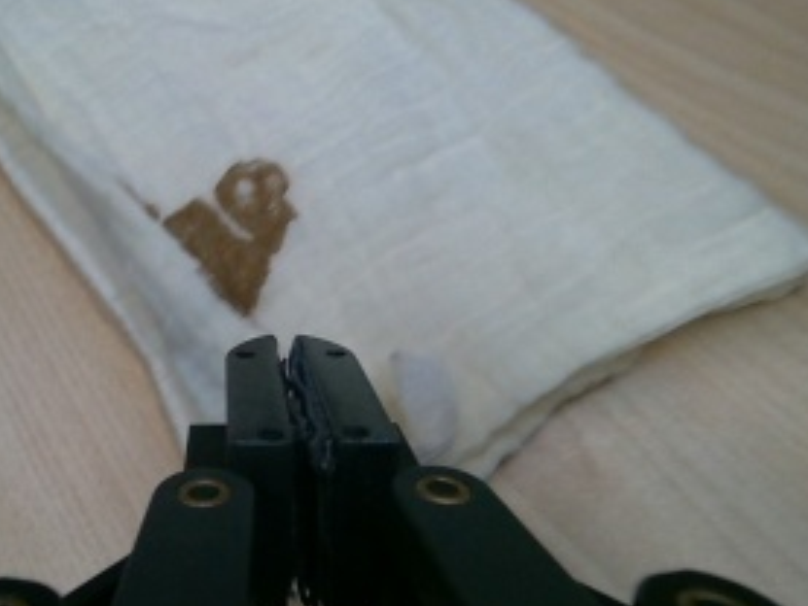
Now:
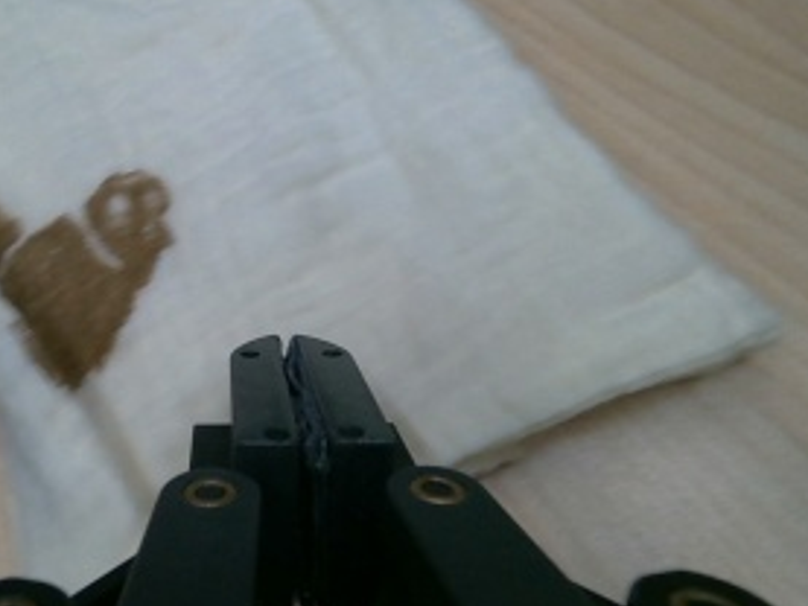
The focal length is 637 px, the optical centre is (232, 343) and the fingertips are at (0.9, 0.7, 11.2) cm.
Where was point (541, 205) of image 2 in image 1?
[620, 167]
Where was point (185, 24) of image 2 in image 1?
[281, 40]
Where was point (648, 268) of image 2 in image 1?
[722, 209]
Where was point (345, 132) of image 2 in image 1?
[438, 119]
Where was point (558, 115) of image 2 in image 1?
[627, 94]
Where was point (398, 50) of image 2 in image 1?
[479, 52]
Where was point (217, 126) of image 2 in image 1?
[322, 120]
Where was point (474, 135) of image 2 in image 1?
[554, 116]
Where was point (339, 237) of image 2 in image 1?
[445, 203]
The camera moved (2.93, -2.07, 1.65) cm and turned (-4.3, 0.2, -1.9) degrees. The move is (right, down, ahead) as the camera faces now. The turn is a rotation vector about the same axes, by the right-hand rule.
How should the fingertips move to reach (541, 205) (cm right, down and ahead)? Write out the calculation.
Same point in image 1: (620, 167)
Lens distortion: small
With the camera's turn undone = (620, 167) rotated by (4.3, -0.2, 1.9) degrees = (632, 128)
Parallax in x = 632 − 541 = 91 px
Pixels from centre = 632 − 232 = 400 px
Depth = (focal length × move right − pixels from centre × move ahead) / parallax = (637 × 2.93 − 400 × 1.65) / 91 = (1866.41 − 660) / 91 = 1206.41 / 91 = 13.3 cm
Right of the camera = (x − centre x) × depth / focal length = (541 − 232) × 13.3 / 637 = 6.5 cm
Down from the camera = (y − centre y) × depth / focal length = (205 − 343) × 13.3 / 637 = -2.9 cm
Offset = (right, down, depth) − fingertips = (6.5, -2.9, 13.3) − (0.9, 0.7, 11.2) = (5.6, -3.6, 2.1) cm
Would the fingertips close on that exact spot? no
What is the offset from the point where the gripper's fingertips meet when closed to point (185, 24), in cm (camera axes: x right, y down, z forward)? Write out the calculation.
Same point in image 1: (281, 40)
Lens distortion: small
With the camera's turn undone = (281, 40) rotated by (4.3, -0.2, 1.9) degrees = (292, -19)
Parallax in x = 292 − 185 = 107 px
Pixels from centre = 292 − 232 = 60 px
Depth = (focal length × move right − pixels from centre × move ahead) / parallax = (637 × 2.93 − 60 × 1.65) / 107 = (1866.41 − 99) / 107 = 1767.41 / 107 = 16.5 cm
Right of the camera = (x − centre x) × depth / focal length = (185 − 232) × 16.5 / 637 = -1.2 cm
Down from the camera = (y − centre y) × depth / focal length = (24 − 343) × 16.5 / 637 = -8.3 cm
Offset = (right, down, depth) − fingertips = (-1.2, -8.3, 16.5) − (0.9, 0.7, 11.2) = (-2.1, -9.0, 5.3) cm
Would the fingertips close on that exact spot? no
